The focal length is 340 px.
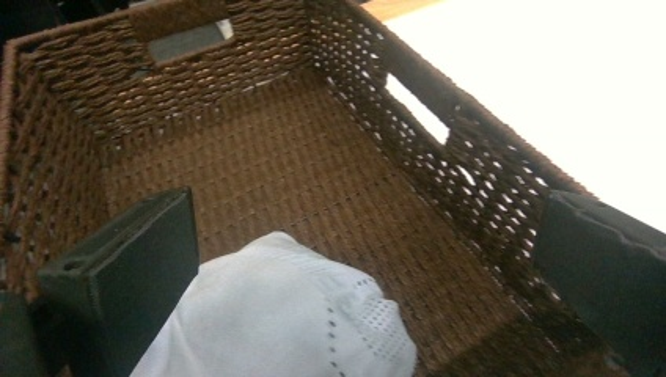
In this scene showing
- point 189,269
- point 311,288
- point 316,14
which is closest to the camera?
point 189,269

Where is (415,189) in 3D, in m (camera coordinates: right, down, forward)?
(0.074, 0.000, 0.308)

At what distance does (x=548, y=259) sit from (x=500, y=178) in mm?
134

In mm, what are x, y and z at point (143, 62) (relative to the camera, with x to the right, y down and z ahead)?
(-177, -119, 317)

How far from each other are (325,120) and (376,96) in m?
0.073

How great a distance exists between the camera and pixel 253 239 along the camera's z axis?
285 mm

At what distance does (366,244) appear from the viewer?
0.909ft

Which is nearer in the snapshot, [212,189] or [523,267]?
[523,267]

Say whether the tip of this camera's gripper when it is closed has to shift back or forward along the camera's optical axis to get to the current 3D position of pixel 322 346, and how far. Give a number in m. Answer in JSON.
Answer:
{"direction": "forward", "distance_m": 0.049}

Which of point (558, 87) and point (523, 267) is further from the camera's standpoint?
point (558, 87)

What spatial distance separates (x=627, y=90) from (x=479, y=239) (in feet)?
0.943

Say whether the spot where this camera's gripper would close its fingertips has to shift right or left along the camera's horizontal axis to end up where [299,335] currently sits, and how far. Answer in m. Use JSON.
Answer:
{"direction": "left", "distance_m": 0.026}

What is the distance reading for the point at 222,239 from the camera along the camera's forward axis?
0.938 ft

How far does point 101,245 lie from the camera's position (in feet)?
0.207

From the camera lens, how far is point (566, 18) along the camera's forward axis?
0.463 m

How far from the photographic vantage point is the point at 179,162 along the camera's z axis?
337 mm

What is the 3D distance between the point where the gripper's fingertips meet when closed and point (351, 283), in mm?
100

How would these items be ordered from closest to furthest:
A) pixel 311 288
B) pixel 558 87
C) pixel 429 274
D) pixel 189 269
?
pixel 189 269
pixel 311 288
pixel 429 274
pixel 558 87

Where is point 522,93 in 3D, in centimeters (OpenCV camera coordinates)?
(21.1, -10.7, 37.9)

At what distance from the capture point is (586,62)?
0.406 metres

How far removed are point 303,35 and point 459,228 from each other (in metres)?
0.264

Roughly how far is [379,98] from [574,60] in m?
0.283

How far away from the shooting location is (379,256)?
0.269 m

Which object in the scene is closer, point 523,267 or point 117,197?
point 523,267

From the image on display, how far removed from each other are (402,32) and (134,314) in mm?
482

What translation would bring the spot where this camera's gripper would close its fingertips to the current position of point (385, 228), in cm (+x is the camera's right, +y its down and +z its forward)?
(3.4, 2.5, 17.1)

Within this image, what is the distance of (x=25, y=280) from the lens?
168 millimetres
